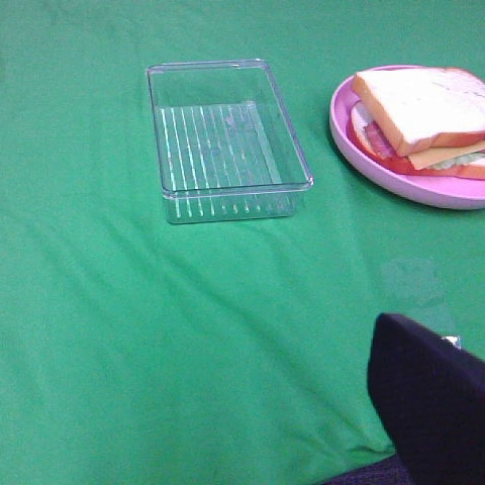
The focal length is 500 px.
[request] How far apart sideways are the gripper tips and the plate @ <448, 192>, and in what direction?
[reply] About 10.1 inches to the right.
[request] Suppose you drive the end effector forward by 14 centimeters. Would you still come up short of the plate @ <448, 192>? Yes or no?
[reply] yes
